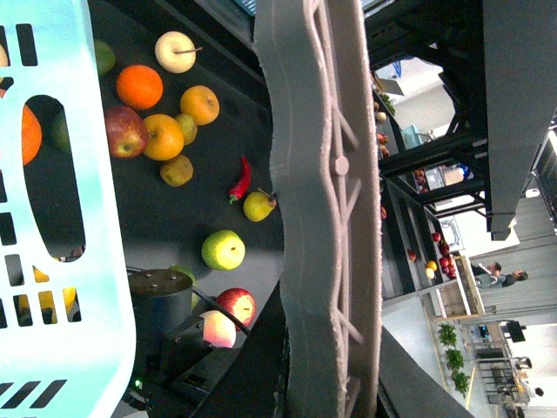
<question>From the viewpoint of this shot, is the red chili at 238,192 under 0.5 meters away?
(1) Yes (2) No</question>
<answer>2</answer>
<question>In terms of distance to the camera, which is greater: the spot at pixel 391,380 or the spot at pixel 197,250?
(1) the spot at pixel 391,380 (2) the spot at pixel 197,250</question>
<answer>2</answer>
<question>Tell me the distance from the viewpoint to the green apple at 224,249.
(1) 2.478 meters (2) 0.597 meters (3) 0.293 meters (4) 1.216 meters</question>
<answer>2</answer>
<question>depth from camera for the spot at pixel 93,239
(1) 0.101 meters (2) 0.049 meters (3) 0.209 meters (4) 0.432 meters</question>
<answer>3</answer>
<question>Where along the depth axis is the spot at pixel 57,16, counting from the camera?
(1) 0.198 meters (2) 0.121 meters (3) 0.325 meters (4) 0.533 meters</question>
<answer>1</answer>
<question>Between the spot at pixel 326,227 and the red chili at 238,192, what's the distance?
(1) 1.004 meters (2) 0.682 meters</question>
<answer>2</answer>
<question>In three-dimensional space, how far apart are the green apple at 224,249 and the spot at pixel 57,16?
(1) 0.290 meters (2) 0.438 meters</question>
<answer>2</answer>
<question>Is the spot at pixel 255,213 or is the spot at pixel 326,227 the farther one from the camera?
(1) the spot at pixel 255,213 (2) the spot at pixel 326,227</question>
<answer>1</answer>
